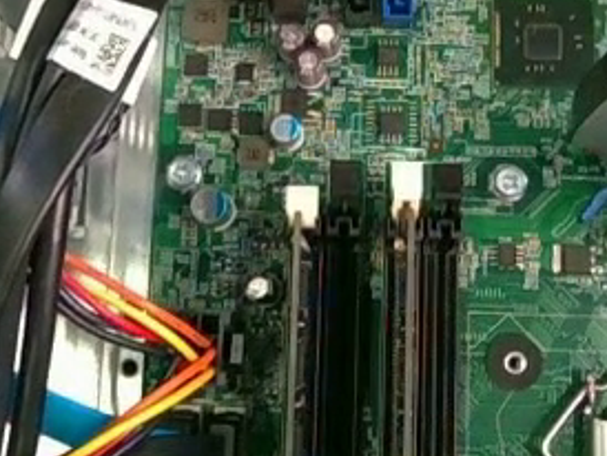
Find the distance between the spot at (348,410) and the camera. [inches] about 7 in
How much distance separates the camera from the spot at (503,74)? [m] about 0.19 m
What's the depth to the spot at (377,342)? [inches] about 7 in
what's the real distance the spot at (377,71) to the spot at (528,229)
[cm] about 5 cm
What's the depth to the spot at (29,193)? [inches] about 5 in
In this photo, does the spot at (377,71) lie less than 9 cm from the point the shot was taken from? no
